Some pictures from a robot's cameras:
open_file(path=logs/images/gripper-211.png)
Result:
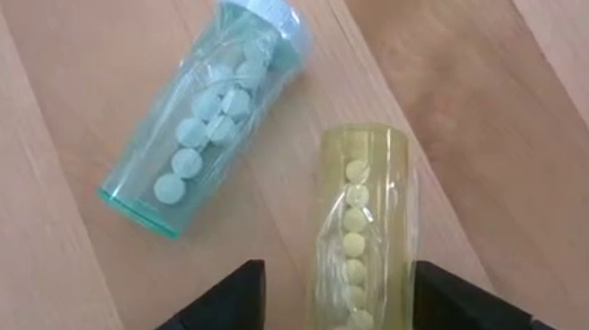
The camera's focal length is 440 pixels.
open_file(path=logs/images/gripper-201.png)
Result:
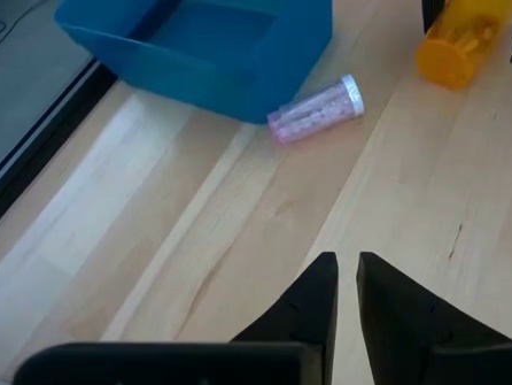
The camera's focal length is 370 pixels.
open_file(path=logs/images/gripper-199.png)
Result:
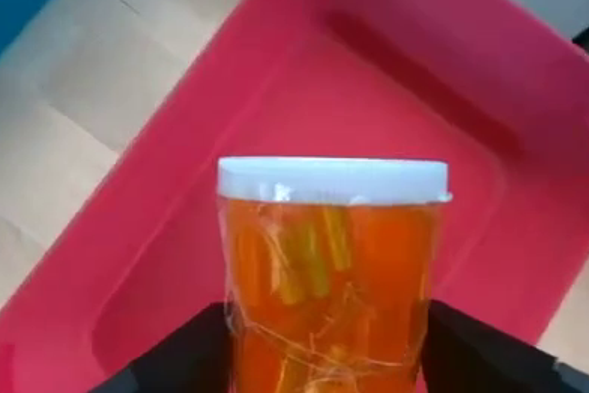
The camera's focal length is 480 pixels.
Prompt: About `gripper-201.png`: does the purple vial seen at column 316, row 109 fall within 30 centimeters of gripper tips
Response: yep

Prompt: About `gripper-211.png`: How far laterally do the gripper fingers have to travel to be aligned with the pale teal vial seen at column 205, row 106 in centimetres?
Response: left 3.3 centimeters

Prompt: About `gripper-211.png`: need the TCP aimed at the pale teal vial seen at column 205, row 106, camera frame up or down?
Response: up

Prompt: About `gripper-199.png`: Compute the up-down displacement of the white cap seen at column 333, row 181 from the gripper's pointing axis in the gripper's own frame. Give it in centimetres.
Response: up 3.7 centimeters

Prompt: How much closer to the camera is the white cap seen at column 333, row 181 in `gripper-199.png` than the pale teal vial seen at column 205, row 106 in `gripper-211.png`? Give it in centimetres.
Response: 2.6 centimeters

